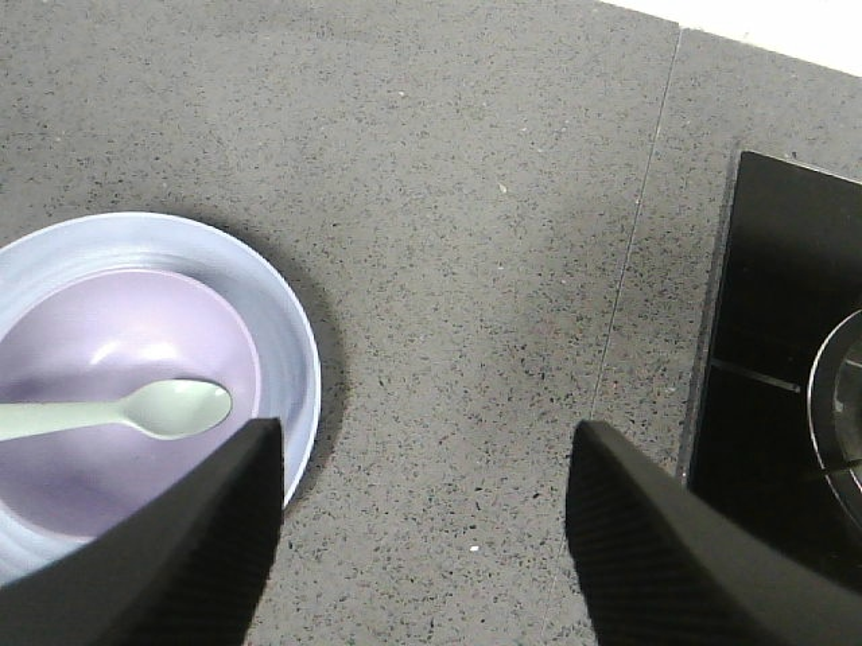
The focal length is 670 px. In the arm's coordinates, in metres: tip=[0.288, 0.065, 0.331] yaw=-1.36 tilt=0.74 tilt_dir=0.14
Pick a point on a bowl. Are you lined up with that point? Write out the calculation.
Bowl: pixel (76, 252)
Going straight down, the gripper lands at: (389, 531)
Error right in the picture ≈ -0.189 m
Error up in the picture ≈ 0.153 m
Picture right, in the arm's axes = (cos(yaw), sin(yaw)) = (cos(-1.36), sin(-1.36)) = (0.209, -0.978)
Picture up, in the arm's axes = (-sin(yaw), cos(yaw)) = (0.978, 0.209)
Move = error right × picture right + error up × picture up = -0.189 × (0.209, -0.978) + 0.153 × (0.978, 0.209) = (0.110, 0.217) m
Target = tip + move = (0.288, 0.065) + (0.110, 0.217) = (0.398, 0.282) m
Distance to move = √(0.110² + 0.217²) = 0.243 m
Lined up (within 0.02 m)? 0.243 ≥ 0.02, so no
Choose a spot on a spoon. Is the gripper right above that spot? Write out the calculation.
Spoon: pixel (171, 409)
Going straight down, the gripper lands at: (389, 531)
Error right in the picture ≈ -0.119 m
Error up in the picture ≈ 0.060 m
Picture right, in the arm's axes = (cos(yaw), sin(yaw)) = (cos(-1.36), sin(-1.36)) = (0.209, -0.978)
Picture up, in the arm's axes = (-sin(yaw), cos(yaw)) = (0.978, 0.209)
Move = error right × picture right + error up × picture up = -0.119 × (0.209, -0.978) + 0.060 × (0.978, 0.209) = (0.034, 0.129) m
Target = tip + move = (0.288, 0.065) + (0.034, 0.129) = (0.322, 0.194) m
Distance to move = √(0.034² + 0.129²) = 0.133 m
Lined up (within 0.02 m)? 0.133 ≥ 0.02, so no
